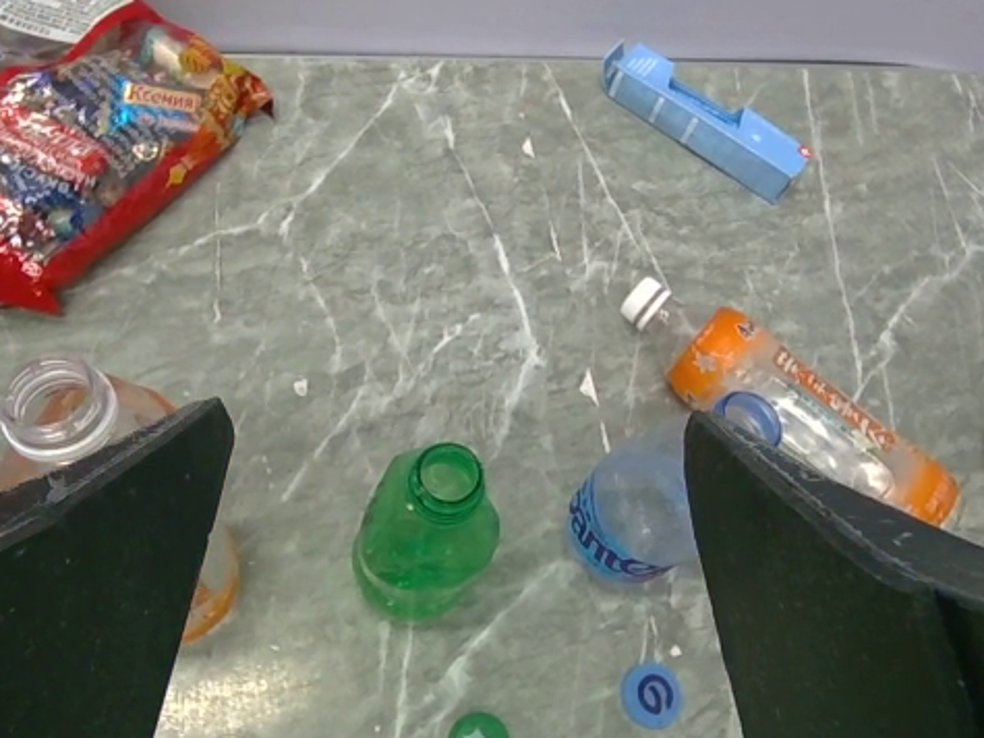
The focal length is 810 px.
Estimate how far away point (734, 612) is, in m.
0.118
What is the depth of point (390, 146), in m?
0.580
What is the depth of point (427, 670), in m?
0.414
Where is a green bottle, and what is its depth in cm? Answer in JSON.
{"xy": [427, 531], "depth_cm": 31.3}
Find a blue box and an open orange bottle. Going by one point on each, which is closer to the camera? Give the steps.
Blue box: pixel (707, 121), depth ≈ 61.0 cm
Open orange bottle: pixel (65, 417), depth ≈ 23.1 cm
Depths: 23.1 < 61.0
Closer: open orange bottle
